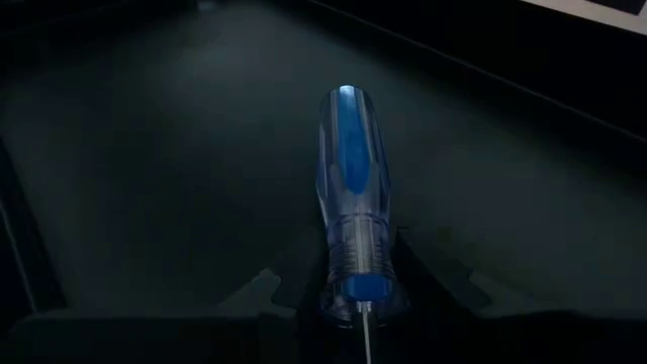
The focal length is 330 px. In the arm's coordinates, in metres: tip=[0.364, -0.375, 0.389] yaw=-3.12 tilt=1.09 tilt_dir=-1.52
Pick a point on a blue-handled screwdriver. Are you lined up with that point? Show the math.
Blue-handled screwdriver: at (352, 192)
Spot straight below the gripper: (357, 238)
Error right in the image ≈ -0.002 m
Error up in the image ≈ 0.003 m
Image right, in the arm's axes = (cos(yaw), sin(yaw)) = (cos(-3.12), sin(-3.12)) = (-1.000, -0.022)
Image up, in the arm's axes = (-sin(yaw), cos(yaw)) = (0.022, -1.000)
Move = error right × image right + error up × image up = -0.002 × (-1.000, -0.022) + 0.003 × (0.022, -1.000) = (0.002, -0.003) m
Goal = tip + move = (0.364, -0.375) + (0.002, -0.003) = (0.366, -0.378) m
Distance to move = √(0.002² + (-0.003)²) = 0.004 m
Lined up (within 0.02 m)? 0.004 < 0.02, so yes
